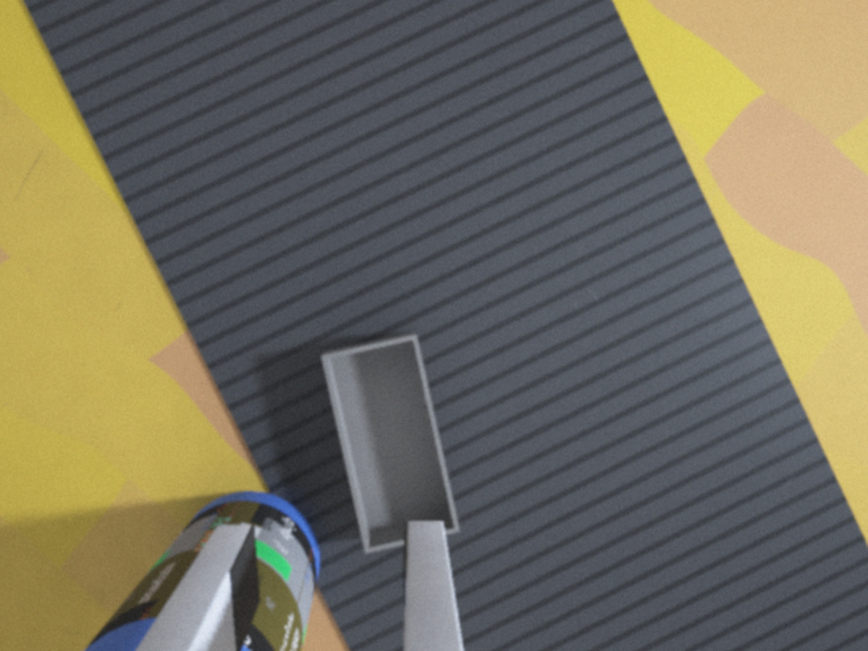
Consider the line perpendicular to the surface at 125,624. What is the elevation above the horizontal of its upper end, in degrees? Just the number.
0
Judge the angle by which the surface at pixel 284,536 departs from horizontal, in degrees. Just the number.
90
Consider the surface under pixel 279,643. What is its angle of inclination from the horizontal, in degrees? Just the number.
90
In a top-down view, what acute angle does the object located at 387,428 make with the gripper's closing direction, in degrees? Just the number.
79
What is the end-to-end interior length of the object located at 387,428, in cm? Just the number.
9
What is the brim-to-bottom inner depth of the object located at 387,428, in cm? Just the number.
2
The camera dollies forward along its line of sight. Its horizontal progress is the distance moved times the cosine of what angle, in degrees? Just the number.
85
